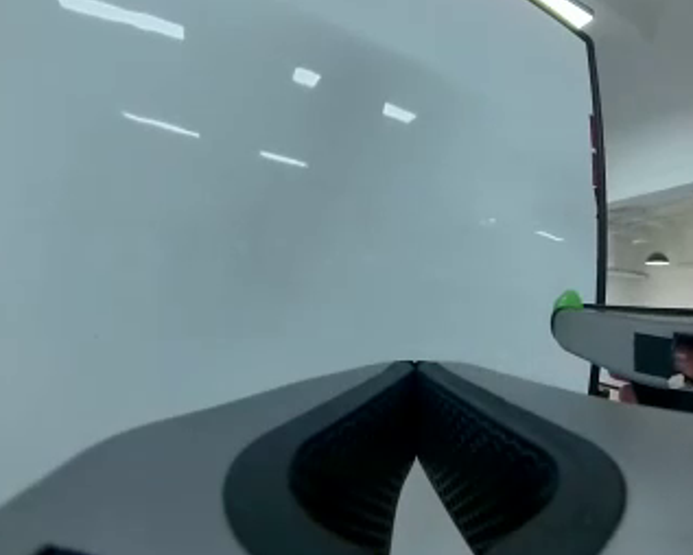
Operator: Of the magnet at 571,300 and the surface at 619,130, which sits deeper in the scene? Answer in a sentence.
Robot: Between the magnet at 571,300 and the surface at 619,130, the greater distance from the camera belongs to the surface at 619,130.
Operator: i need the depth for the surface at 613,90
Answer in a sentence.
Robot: From where the picture was taken, the surface at 613,90 is about 2035 mm away.
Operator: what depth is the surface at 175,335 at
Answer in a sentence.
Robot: Seen from the camera, the surface at 175,335 lies at a depth of 244 mm.
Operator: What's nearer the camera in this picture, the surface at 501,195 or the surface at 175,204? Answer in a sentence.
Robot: In the depth comparison of the surface at 501,195 and the surface at 175,204, the closer one is the surface at 175,204.
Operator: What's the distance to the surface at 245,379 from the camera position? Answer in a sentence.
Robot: The camera sees the surface at 245,379 at a depth of 258 mm.
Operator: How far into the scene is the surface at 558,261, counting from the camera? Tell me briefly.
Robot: The surface at 558,261 sits 342 mm from the camera.
